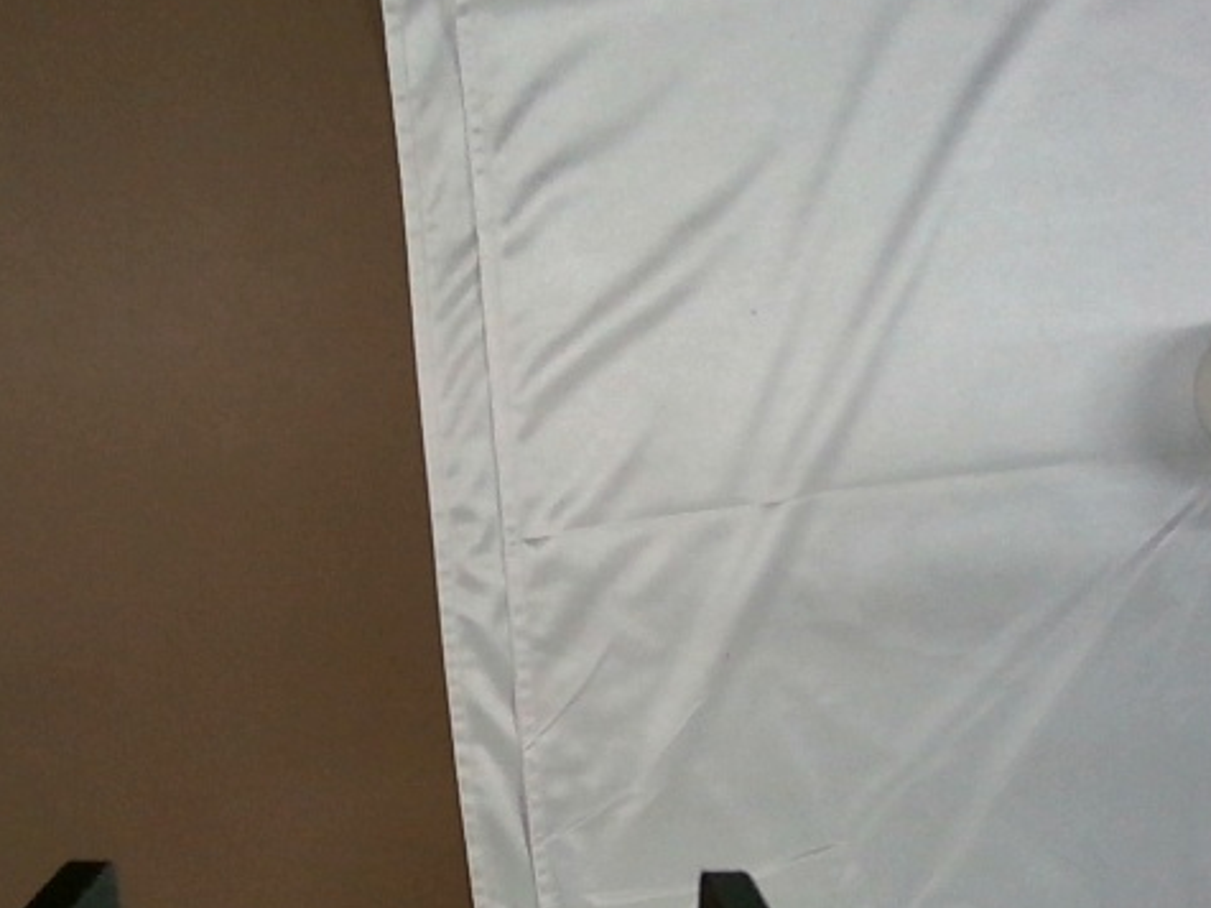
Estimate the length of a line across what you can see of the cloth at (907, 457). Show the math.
Actual span ≈ 47.5 cm
Endpoints: (428, 485), (1209, 440)
Span in the image = √((1209 − 428)² + (485 − 440)²) = 782 px
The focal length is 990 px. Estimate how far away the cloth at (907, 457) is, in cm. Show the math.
Distance = focal length × actual span / span in the image = 990 × 47.5 / 782 = 60.1 cm
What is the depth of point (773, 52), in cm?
56.0
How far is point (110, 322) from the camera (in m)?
0.60
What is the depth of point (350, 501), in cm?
61.4
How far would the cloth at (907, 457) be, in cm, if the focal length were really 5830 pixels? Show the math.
Distance = focal length × actual span / span in the image = 5830 × 47.5 / 782 = 354.1 cm
